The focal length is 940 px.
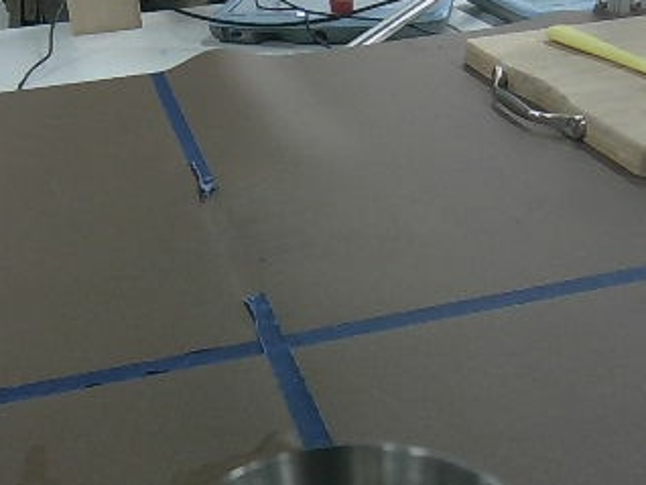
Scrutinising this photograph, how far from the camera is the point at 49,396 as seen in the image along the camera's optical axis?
0.344 metres

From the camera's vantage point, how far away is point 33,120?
63.4cm

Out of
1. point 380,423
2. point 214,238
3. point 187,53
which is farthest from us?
point 187,53

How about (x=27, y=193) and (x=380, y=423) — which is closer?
(x=380, y=423)

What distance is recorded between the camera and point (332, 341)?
1.207 ft

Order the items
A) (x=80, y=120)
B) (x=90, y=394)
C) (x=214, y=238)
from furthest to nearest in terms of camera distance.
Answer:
(x=80, y=120), (x=214, y=238), (x=90, y=394)

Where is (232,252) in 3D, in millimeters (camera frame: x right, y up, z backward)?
(-42, -5, -441)

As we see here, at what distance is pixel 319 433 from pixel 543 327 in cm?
10.6

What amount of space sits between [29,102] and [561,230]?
40.4 centimetres

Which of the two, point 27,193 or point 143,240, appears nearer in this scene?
point 143,240

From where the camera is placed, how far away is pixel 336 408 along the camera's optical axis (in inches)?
12.94

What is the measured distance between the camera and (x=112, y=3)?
125.6cm

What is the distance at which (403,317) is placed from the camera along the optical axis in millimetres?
381

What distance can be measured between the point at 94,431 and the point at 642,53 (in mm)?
460

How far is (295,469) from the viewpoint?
22.2cm

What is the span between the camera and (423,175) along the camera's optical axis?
20.09 inches

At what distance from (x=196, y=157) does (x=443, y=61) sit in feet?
0.767

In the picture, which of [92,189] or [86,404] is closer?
[86,404]

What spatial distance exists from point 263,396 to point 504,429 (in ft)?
0.281

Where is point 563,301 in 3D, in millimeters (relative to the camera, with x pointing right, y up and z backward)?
(98, -24, -385)

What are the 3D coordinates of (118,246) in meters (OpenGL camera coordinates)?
(-0.099, -0.002, -0.455)

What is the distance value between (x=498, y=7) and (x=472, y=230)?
0.813 metres

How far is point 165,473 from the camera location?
302mm
